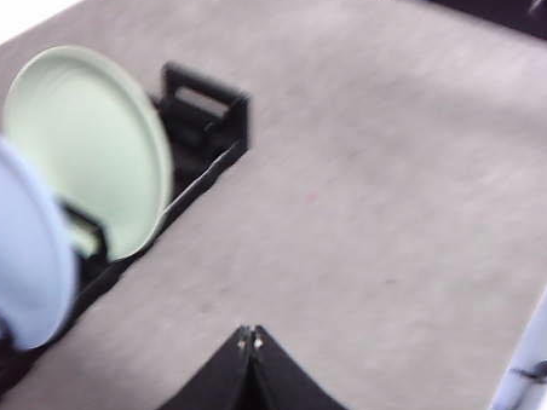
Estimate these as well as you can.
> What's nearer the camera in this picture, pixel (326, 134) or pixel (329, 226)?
Pixel (329, 226).
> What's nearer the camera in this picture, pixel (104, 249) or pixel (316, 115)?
Pixel (104, 249).
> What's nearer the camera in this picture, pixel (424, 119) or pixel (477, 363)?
Pixel (477, 363).
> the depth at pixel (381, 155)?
67.5 cm.
